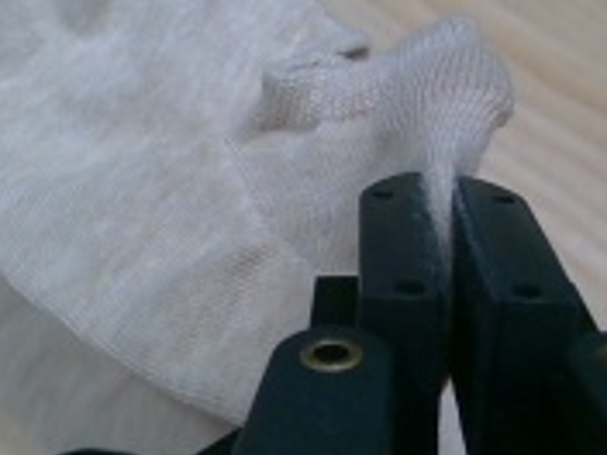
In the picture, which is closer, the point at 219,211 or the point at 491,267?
the point at 491,267

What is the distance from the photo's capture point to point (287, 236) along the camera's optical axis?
0.386 feet

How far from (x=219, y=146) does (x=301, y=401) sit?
0.073 metres

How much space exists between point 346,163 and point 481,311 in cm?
4.8

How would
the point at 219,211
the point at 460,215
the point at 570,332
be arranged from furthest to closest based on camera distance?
the point at 219,211
the point at 460,215
the point at 570,332

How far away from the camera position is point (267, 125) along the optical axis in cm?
13.0

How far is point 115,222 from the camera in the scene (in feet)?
0.404

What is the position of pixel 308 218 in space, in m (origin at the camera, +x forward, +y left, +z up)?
(0.118, -0.001, 0.001)

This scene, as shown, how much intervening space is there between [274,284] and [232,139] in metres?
0.032

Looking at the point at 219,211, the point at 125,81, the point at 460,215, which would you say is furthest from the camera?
the point at 125,81

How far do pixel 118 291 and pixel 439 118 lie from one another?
0.177 feet

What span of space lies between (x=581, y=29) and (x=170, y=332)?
0.588ft

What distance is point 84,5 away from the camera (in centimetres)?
15.3

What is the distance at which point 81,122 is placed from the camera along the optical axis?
140 millimetres

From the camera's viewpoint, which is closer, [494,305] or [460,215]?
[494,305]

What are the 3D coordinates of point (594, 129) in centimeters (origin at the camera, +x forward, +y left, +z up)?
(20.5, -8.3, 2.8)

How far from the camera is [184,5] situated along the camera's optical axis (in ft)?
0.487

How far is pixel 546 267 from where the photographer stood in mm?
79

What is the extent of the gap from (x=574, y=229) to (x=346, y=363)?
5.25 inches

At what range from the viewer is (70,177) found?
0.430 ft

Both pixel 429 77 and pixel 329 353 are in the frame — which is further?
pixel 429 77

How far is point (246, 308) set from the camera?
0.360 feet

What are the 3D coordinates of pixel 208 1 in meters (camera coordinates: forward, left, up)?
(0.148, 0.018, 0.044)
